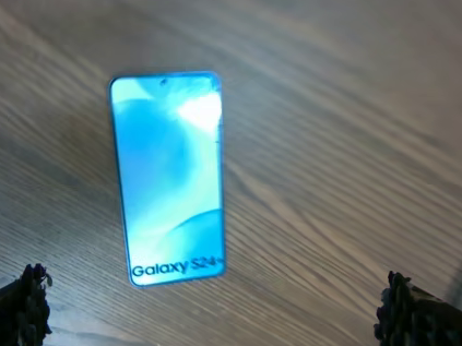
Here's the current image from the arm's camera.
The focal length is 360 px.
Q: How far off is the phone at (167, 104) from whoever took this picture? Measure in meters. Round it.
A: About 0.25 m.
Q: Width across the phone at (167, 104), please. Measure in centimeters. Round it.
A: The phone at (167, 104): about 7 cm.
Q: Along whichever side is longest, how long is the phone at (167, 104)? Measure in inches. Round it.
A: Estimated 6 in.
